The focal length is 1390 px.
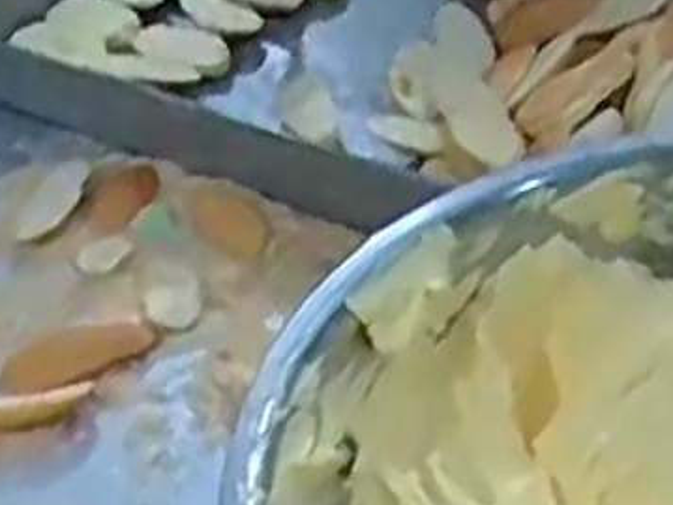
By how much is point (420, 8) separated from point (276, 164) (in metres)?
0.24

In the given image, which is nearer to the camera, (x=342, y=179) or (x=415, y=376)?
(x=415, y=376)

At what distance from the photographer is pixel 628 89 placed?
33.82 inches

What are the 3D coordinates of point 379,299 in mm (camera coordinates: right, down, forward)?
(19, 20, 597)

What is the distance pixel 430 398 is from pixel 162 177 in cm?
35.2

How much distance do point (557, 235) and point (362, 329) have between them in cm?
11.1

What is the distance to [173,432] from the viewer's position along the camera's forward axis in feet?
2.39

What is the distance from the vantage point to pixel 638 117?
85.7cm

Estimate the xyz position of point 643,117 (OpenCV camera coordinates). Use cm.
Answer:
(18.9, -8.3, 85.2)

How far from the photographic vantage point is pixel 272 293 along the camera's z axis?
798 millimetres

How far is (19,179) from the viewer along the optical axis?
35.67 inches

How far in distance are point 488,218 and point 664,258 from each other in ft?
0.30

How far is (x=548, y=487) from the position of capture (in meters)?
0.62

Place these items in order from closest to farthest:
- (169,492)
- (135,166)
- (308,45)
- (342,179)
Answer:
(169,492), (342,179), (135,166), (308,45)

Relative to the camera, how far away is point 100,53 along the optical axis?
1.03m

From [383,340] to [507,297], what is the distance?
74mm

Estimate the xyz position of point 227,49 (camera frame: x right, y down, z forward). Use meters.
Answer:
(-0.080, -0.149, 1.027)

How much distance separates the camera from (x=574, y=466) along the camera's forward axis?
0.63 m

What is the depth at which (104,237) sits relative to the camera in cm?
86.9

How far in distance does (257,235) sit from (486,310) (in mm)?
242

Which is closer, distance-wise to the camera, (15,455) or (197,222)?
(15,455)

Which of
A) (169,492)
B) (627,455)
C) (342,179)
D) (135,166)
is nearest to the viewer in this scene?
(627,455)

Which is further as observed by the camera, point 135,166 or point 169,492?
point 135,166
